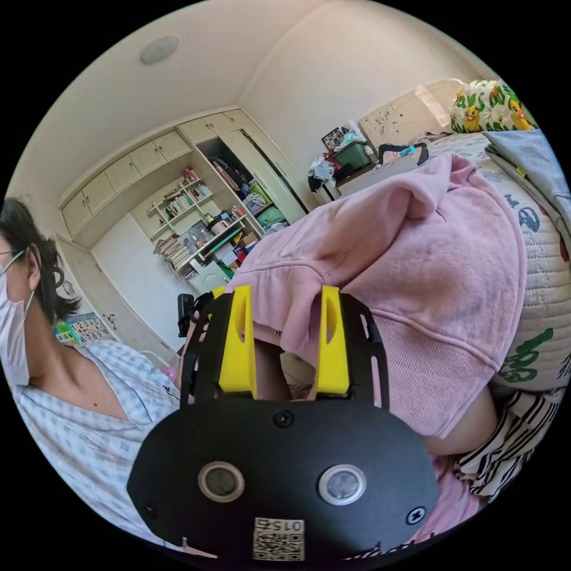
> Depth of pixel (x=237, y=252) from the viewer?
2842 millimeters
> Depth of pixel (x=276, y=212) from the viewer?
2781 millimeters
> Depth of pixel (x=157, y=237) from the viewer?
2379 millimeters
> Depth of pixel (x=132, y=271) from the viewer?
2205 millimeters
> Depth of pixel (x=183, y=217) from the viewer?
2533 millimeters
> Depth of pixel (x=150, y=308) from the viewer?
2375 millimeters
